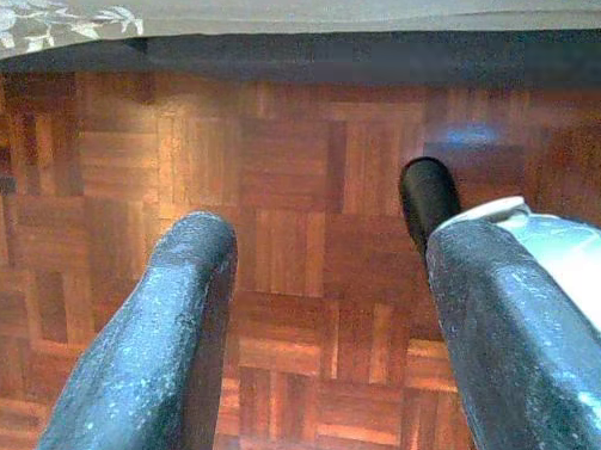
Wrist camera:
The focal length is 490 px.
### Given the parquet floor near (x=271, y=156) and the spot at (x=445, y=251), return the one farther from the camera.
the parquet floor near (x=271, y=156)

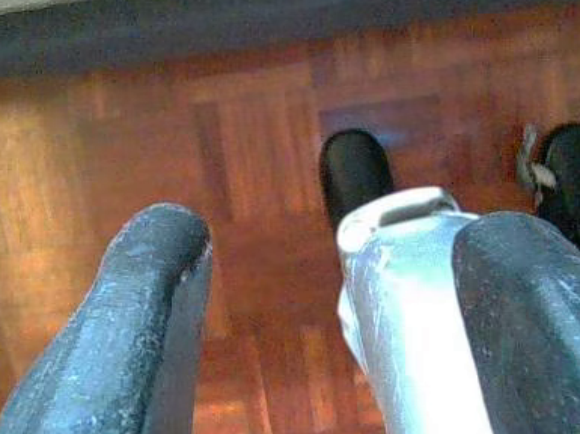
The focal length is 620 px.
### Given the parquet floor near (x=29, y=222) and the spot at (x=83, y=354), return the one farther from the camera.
the parquet floor near (x=29, y=222)

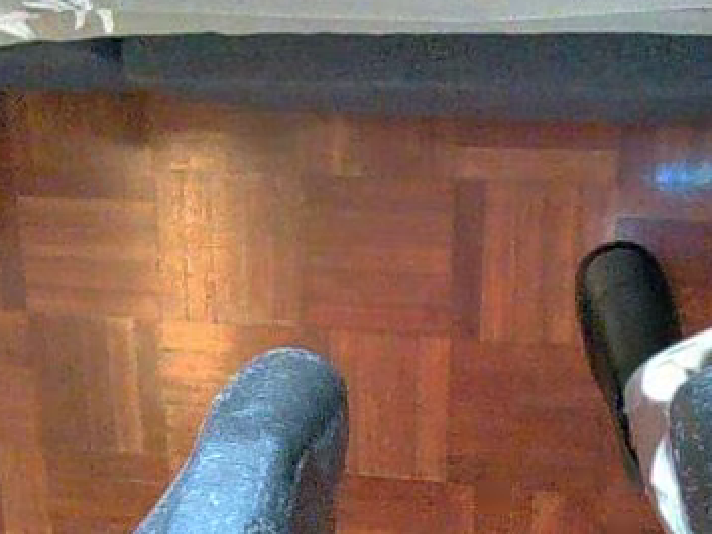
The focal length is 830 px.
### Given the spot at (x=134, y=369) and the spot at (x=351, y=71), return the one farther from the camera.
the spot at (x=134, y=369)

